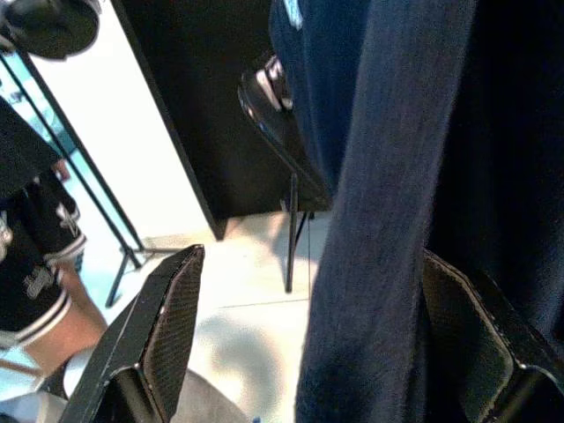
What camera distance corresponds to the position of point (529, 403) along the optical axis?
2.58 inches

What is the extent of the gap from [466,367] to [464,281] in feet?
0.06

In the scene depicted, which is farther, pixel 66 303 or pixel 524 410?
pixel 66 303

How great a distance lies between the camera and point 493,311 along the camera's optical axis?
0.07 m

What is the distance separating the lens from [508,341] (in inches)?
2.67

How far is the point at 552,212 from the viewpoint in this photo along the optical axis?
0.09 metres

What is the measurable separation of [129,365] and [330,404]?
0.169 ft

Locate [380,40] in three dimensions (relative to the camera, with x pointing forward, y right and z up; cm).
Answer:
(7.3, 2.1, 3.4)

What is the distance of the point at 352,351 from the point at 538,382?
36mm

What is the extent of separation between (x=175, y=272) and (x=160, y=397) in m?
0.03

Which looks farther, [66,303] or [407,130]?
[66,303]

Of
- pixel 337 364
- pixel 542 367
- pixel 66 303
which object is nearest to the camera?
pixel 542 367

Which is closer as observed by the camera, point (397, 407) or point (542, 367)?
point (542, 367)

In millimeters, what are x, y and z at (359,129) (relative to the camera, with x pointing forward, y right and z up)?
(77, 17, 17)

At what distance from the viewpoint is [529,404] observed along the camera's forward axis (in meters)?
0.07

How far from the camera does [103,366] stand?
0.07m

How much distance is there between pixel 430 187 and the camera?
0.08 meters

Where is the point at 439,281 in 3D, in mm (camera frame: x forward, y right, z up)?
(86, 39, -18)

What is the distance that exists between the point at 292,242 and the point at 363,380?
0.84m

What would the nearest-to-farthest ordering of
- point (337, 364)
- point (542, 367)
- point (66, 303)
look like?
1. point (542, 367)
2. point (337, 364)
3. point (66, 303)

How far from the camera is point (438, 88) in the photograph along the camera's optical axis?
7.0cm

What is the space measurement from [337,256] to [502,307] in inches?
1.44

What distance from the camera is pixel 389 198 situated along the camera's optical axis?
7.7cm
